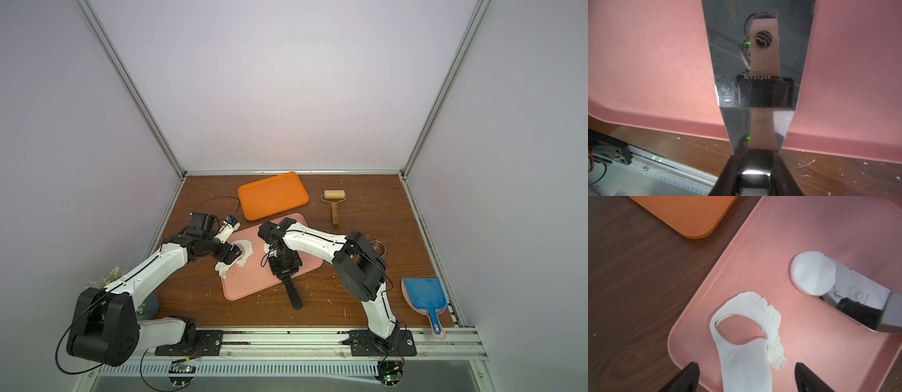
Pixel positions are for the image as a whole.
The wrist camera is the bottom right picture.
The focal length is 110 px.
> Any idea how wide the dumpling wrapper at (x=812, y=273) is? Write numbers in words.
Six centimetres.
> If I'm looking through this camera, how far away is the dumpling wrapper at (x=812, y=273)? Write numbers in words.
Sixteen centimetres.
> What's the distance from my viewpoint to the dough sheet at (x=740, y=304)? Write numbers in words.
Sixteen centimetres.
